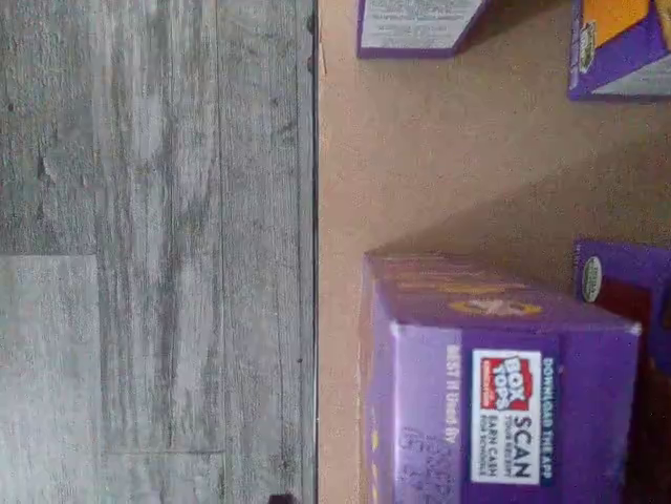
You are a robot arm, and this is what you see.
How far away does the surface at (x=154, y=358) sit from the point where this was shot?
39.5 cm
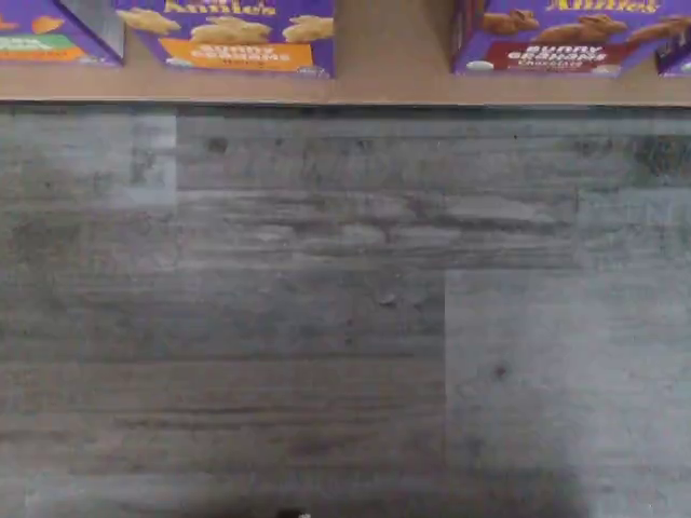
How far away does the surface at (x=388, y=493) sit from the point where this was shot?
61.0 cm
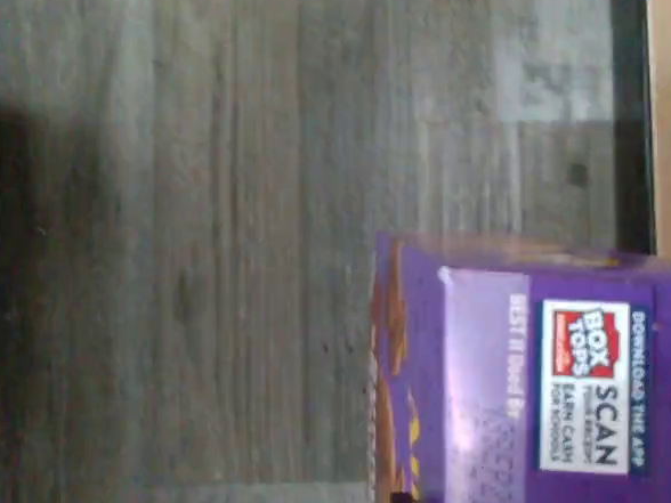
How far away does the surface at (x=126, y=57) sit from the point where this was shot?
49.8 cm
